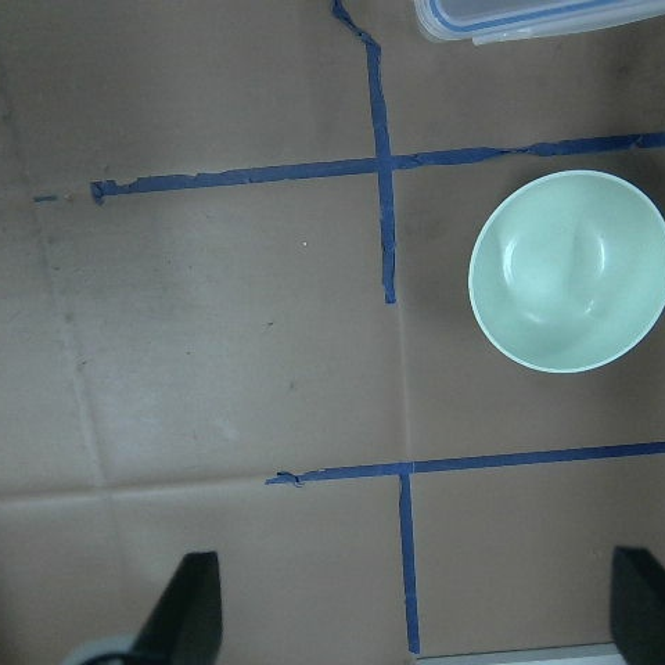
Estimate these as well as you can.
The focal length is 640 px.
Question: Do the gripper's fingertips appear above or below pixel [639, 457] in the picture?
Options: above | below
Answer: below

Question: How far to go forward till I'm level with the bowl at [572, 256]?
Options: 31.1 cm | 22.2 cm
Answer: 31.1 cm

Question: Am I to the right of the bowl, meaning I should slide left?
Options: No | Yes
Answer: No

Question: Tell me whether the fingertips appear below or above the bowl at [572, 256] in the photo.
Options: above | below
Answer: below

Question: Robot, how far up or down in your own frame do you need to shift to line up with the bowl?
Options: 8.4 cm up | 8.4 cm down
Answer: 8.4 cm up

